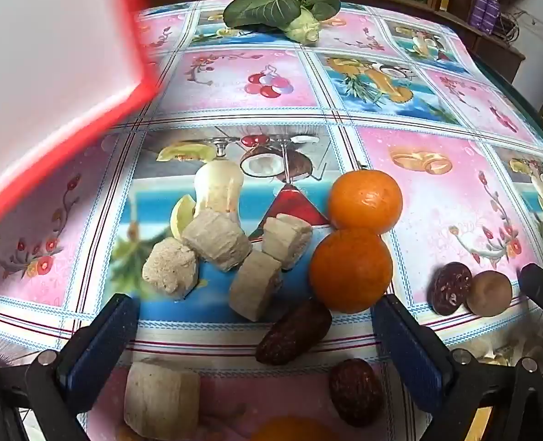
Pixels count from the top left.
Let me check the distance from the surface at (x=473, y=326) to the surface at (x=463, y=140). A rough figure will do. 16 cm.
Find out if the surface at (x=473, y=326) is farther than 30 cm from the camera Nope.
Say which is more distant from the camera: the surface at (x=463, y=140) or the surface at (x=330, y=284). The surface at (x=463, y=140).
